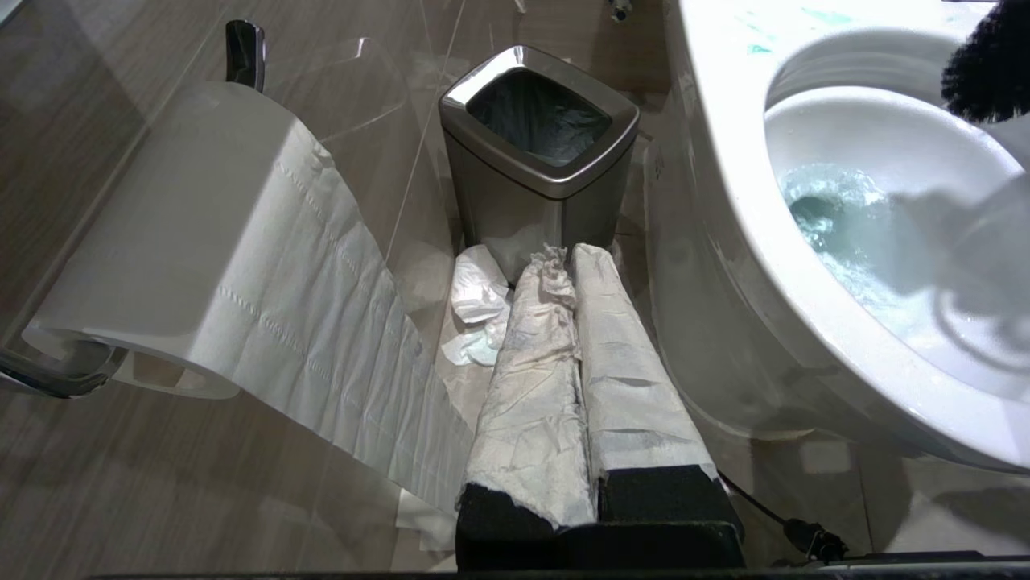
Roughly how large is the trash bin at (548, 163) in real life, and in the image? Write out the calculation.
True span ≈ 28.7 cm
Edges: (525, 46), (566, 247)
Span in the image = √((566 − 525)² + (247 − 46)²) = 205 px
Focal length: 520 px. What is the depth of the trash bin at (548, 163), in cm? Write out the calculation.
Depth = focal length × true span / span in the image = 520 × 28.7 / 205 = 72.8 cm
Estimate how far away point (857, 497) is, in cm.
69.0
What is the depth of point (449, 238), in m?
0.84
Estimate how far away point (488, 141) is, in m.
0.64
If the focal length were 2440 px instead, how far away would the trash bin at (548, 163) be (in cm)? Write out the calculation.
Depth = focal length × true span / span in the image = 2440 × 28.7 / 205 = 341.6 cm
